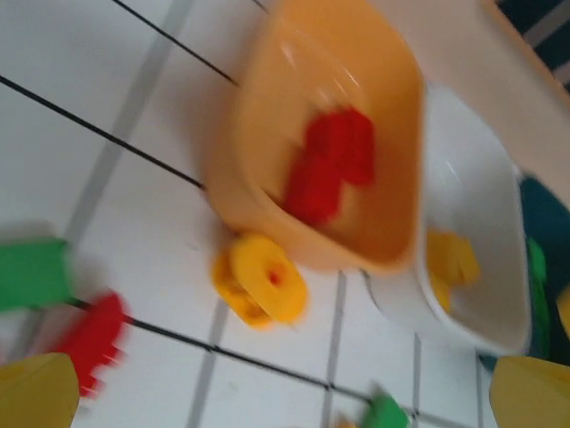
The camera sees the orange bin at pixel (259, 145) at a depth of 32.8 centimetres.
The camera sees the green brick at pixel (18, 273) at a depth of 19.3 centimetres.
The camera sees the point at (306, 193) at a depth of 30.2 centimetres.
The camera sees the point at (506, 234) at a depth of 43.5 centimetres.
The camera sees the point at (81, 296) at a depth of 22.0 centimetres.
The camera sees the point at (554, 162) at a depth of 63.3 centimetres.
